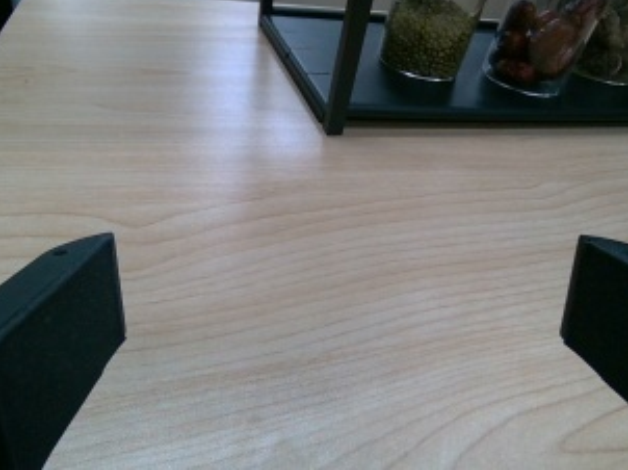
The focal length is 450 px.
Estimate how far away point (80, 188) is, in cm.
19.9
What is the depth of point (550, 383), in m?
0.15
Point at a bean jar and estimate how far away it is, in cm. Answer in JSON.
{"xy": [558, 3], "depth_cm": 30.8}
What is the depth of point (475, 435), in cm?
13.6
